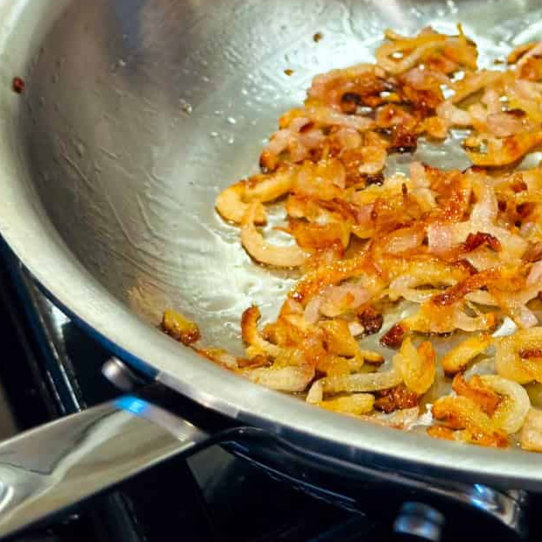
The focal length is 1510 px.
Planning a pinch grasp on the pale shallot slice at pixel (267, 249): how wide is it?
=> Close to 5mm.
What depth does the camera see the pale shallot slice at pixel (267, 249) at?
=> Somewhere near 390mm.
